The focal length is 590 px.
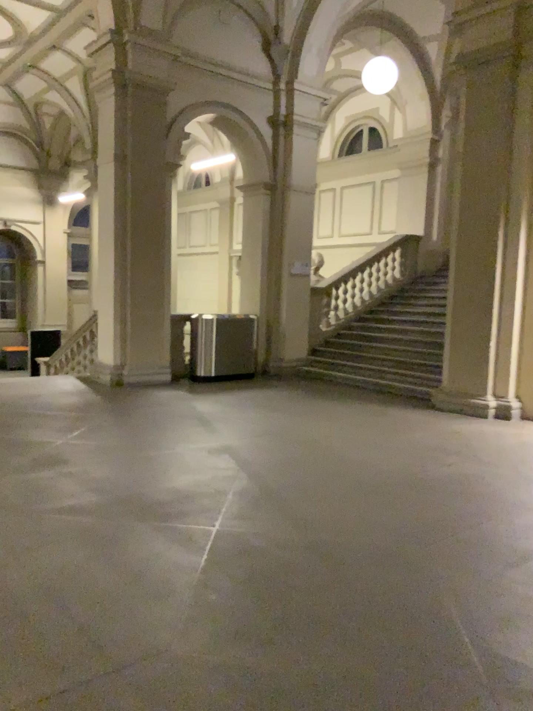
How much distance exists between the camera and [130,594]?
103 inches

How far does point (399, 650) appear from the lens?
2.29 m

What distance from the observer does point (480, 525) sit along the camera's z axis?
11.8 ft

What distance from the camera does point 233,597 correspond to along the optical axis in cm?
264

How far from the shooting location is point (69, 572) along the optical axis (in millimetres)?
2809

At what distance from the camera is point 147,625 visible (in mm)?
2398

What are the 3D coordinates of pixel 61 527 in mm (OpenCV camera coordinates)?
(-1142, 1006, 3312)

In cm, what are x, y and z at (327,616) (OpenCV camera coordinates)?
(26, 114, 251)

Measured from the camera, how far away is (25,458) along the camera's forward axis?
15.0 ft

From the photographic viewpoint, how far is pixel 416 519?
3.65 m

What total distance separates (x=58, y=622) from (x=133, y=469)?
2026 mm

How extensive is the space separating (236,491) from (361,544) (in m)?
1.07

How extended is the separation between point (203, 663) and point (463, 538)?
6.01ft

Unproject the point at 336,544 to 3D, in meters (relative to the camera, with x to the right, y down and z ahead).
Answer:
(0.39, 1.08, 3.25)

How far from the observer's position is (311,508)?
3.78 metres
